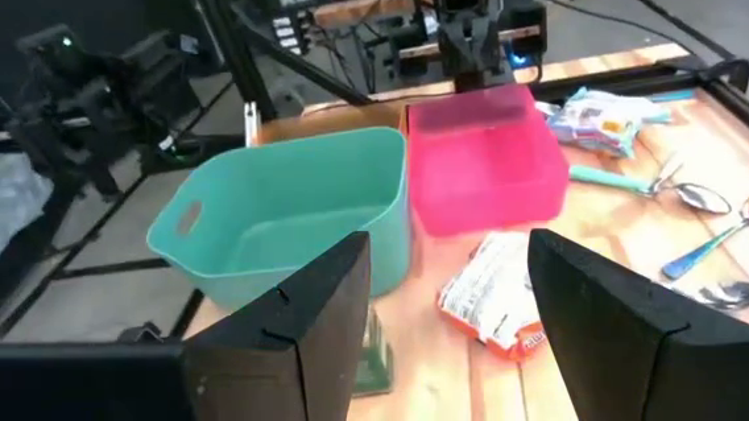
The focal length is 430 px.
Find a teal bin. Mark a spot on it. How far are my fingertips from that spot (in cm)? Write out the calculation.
Where the fingertips would meet: pixel (459, 254), depth ~ 10.9 cm
Teal bin: pixel (267, 205), depth ~ 59.0 cm
Forward = object depth - fingertip depth = 59.0 - 10.9 = 48.1 cm
Right of the fingertips ~ -21.7 cm
Down from the fingertips ~ 1.5 cm
Total distance = sqrt(forward**2 + right**2 + down**2) = sqrt(48.1**2 + (-21.7)**2 + 1.5**2) = 52.8 cm
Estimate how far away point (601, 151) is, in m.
0.591
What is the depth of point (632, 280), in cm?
7.8
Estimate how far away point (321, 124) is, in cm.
72.8
